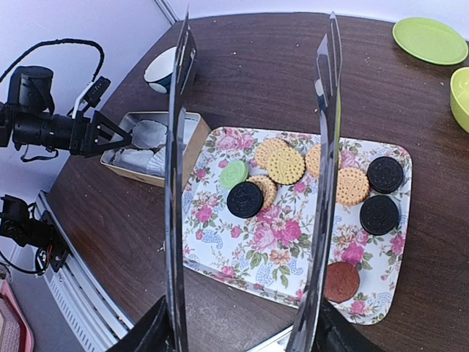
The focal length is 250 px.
Viewed from the camera, which direction does the dark red cookie at pixel (342, 279) move if it trades places with the black cookie at pixel (245, 201): right or left? Format: JSON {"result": "left"}
If the image were flipped so that up becomes down, which side of the black cookie at pixel (245, 201) would the dark red cookie at pixel (342, 279) be on, right or left? Format: JSON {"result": "right"}
